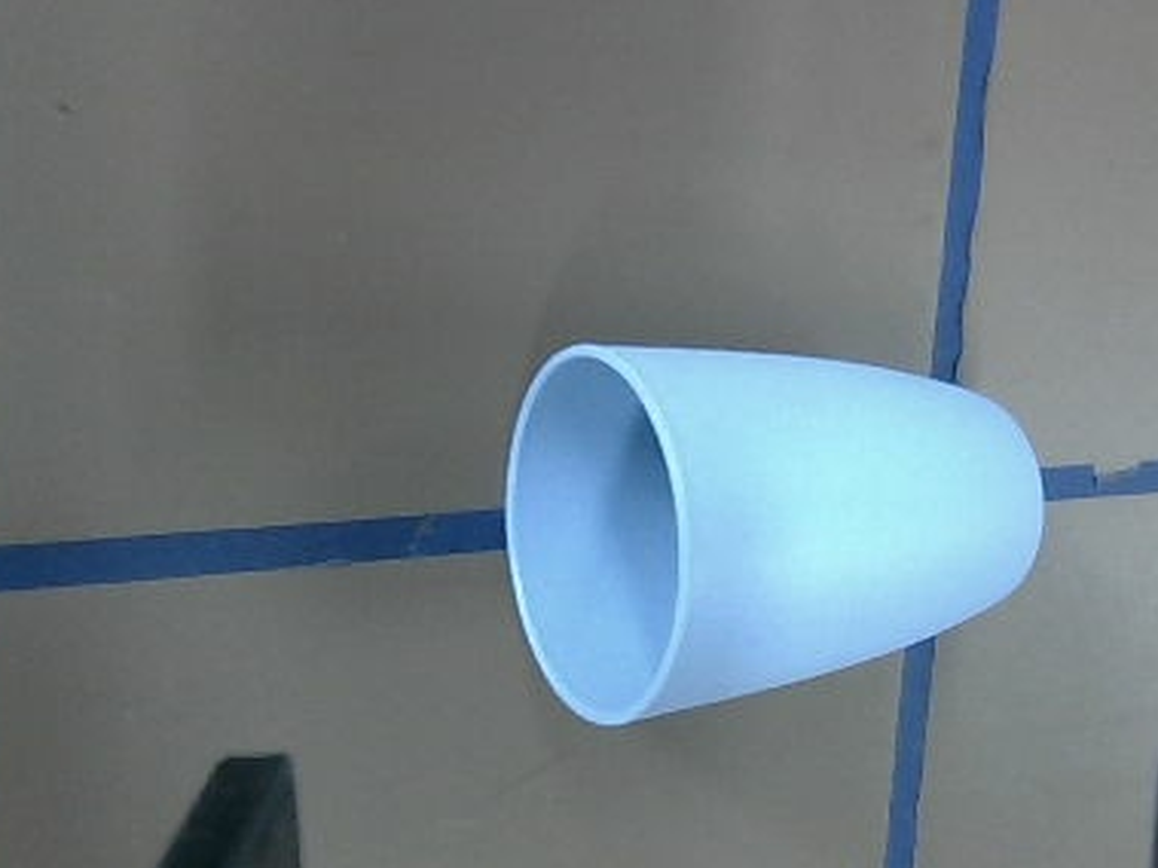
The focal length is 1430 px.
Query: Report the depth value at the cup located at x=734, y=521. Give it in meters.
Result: 0.268 m.
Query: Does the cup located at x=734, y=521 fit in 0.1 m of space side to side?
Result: Yes.
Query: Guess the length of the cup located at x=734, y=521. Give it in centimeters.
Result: 11.9 cm.
